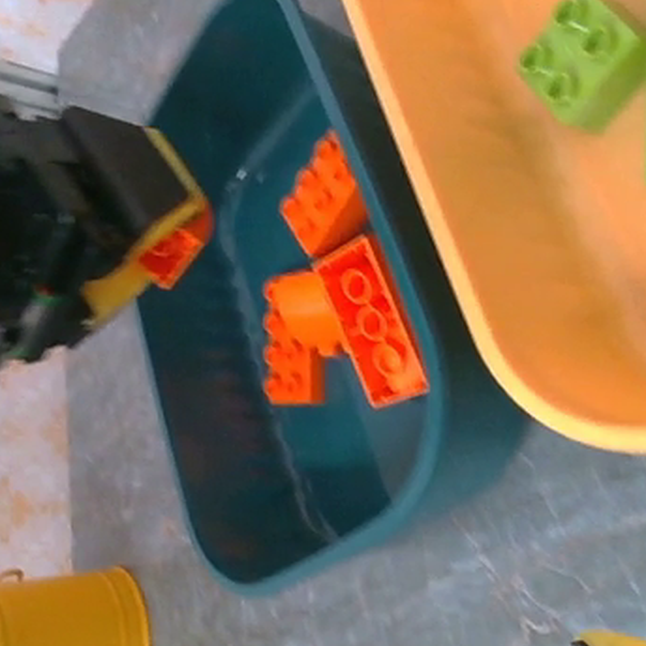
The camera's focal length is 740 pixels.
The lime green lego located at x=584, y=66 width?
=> 3.5 cm
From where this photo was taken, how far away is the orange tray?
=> 22.9 cm
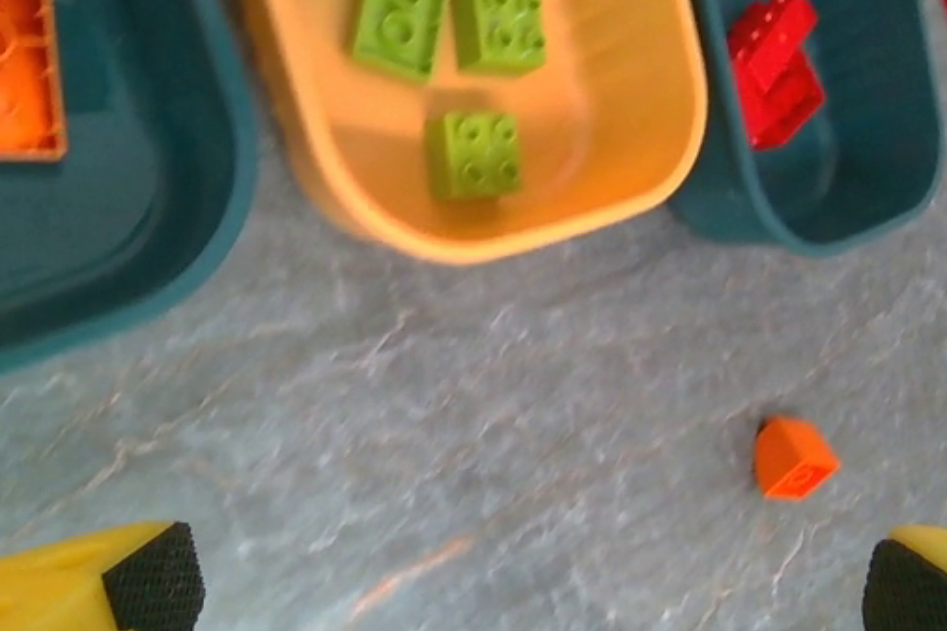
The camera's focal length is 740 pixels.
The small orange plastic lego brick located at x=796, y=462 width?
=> 4.1 cm
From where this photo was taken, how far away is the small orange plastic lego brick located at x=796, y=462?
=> 37.4 cm
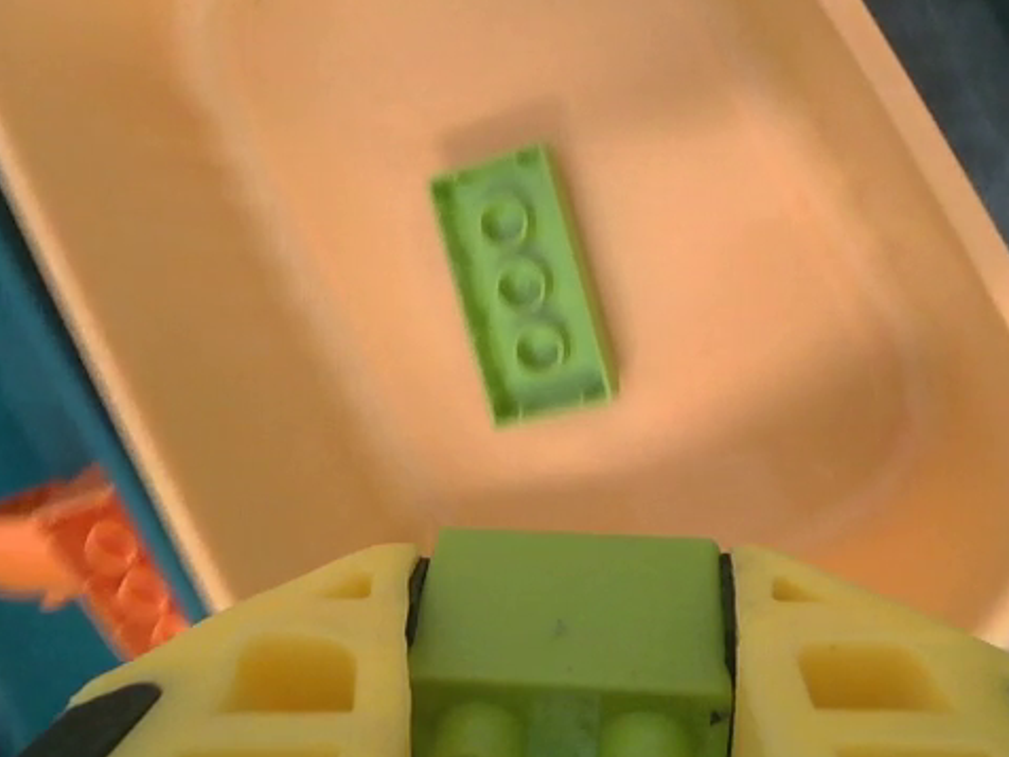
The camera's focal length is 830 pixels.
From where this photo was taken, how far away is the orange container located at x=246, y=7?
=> 22.8 cm
